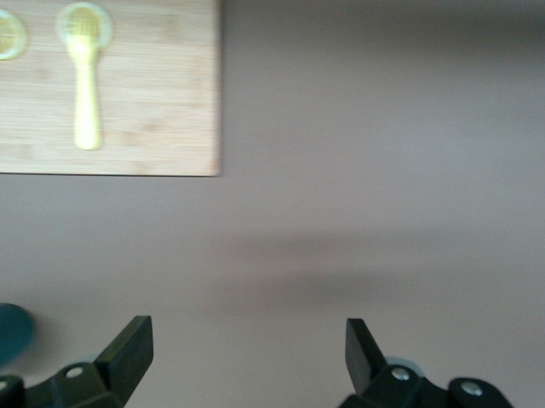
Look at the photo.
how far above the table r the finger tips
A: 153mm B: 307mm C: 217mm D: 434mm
B
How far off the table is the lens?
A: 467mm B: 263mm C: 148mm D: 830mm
A
